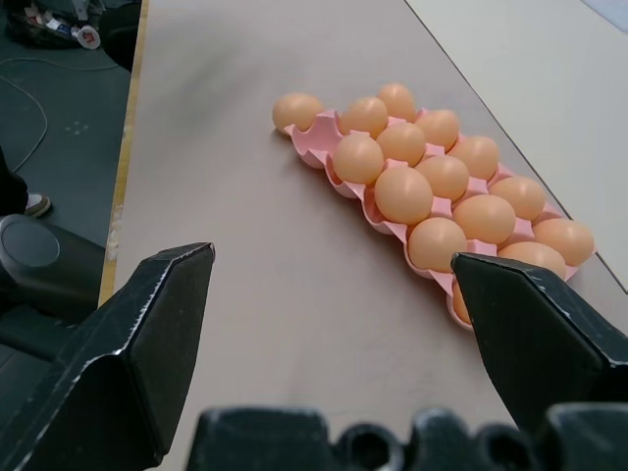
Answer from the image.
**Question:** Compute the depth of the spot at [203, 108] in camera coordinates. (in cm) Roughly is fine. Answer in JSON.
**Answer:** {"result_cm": 38}

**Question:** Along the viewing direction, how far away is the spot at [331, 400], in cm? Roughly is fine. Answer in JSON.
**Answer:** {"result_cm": 22}

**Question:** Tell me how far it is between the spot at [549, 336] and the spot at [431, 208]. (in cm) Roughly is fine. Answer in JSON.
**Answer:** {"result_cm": 21}

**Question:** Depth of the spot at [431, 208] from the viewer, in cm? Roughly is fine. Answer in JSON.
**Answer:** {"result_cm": 27}

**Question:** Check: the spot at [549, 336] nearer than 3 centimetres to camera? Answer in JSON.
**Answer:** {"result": false}

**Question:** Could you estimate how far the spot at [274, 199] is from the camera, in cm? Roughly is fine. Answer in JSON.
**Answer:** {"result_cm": 31}

